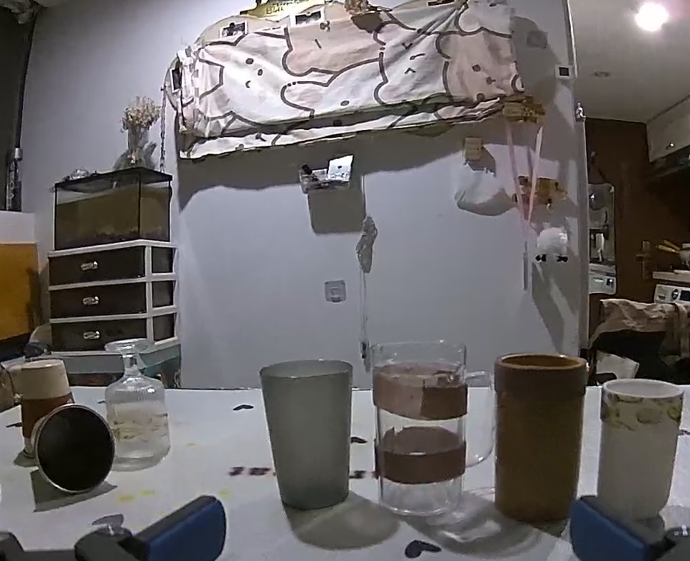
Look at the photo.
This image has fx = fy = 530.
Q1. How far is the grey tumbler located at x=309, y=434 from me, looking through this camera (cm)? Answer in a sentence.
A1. The grey tumbler located at x=309, y=434 lies at roughly 39.6 cm from the camera.

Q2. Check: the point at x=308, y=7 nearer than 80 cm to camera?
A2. No

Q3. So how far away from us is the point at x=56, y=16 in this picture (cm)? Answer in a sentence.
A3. From the lens, the point at x=56, y=16 is about 157.6 cm away.

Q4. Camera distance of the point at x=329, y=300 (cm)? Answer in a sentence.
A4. In camera coordinates, the point at x=329, y=300 has a depth of 142.3 cm.

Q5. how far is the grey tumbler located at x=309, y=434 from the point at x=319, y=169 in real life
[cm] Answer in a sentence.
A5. The grey tumbler located at x=309, y=434 lies at a distance from the point at x=319, y=169 of about 109.4 cm.

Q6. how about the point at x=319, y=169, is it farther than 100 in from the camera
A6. No

